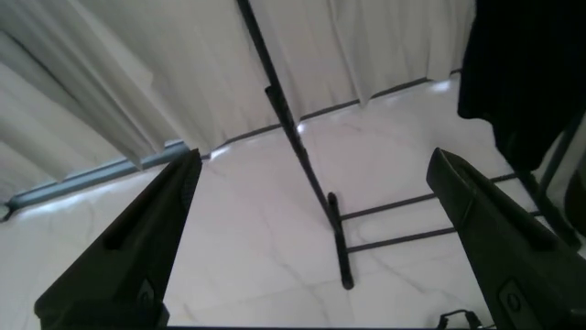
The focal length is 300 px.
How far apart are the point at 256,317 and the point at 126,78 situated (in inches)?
47.01

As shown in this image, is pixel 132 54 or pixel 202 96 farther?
pixel 202 96

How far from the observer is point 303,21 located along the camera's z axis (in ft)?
4.364

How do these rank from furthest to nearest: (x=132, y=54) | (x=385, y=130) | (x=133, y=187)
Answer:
(x=133, y=187)
(x=385, y=130)
(x=132, y=54)

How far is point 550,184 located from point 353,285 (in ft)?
2.505

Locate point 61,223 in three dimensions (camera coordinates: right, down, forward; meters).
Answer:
(-1.360, 0.334, 1.745)

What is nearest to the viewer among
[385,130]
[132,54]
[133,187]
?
[132,54]

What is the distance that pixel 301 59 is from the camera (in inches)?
57.51

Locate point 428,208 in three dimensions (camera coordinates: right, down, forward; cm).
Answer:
(53.7, 16.3, 115.7)

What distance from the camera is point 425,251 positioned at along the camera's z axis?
1.062m

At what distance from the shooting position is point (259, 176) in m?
1.524

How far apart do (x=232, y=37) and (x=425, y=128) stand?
98.0cm

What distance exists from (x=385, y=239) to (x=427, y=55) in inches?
38.06

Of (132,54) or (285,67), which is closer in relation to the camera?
(132,54)

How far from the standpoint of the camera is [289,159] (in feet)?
5.055

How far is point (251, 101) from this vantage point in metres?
1.574

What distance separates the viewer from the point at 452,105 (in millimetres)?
1433

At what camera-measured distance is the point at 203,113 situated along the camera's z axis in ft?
5.230

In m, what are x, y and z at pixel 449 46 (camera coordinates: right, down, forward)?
(0.760, -0.581, 1.423)

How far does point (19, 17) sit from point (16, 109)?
1.854 ft

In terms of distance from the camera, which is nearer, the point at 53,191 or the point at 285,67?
the point at 285,67

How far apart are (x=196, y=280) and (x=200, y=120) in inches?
32.08

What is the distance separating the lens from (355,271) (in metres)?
1.090
